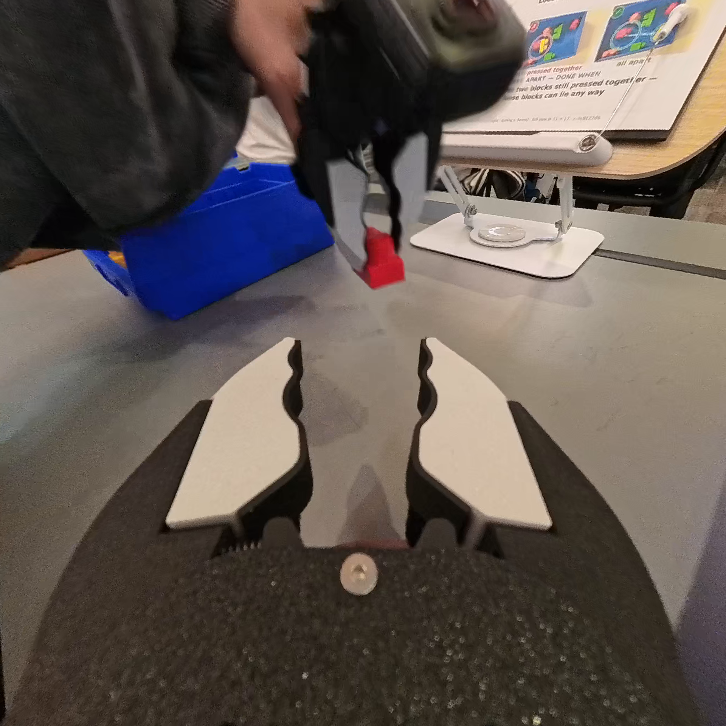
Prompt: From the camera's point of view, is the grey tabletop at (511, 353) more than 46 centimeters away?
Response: No.

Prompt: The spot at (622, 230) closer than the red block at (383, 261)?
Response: No.

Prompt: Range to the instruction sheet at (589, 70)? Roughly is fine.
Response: 25 centimeters.

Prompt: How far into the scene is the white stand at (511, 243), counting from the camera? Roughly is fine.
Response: 41 centimeters.

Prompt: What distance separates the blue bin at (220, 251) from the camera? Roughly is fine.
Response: 35 centimeters.

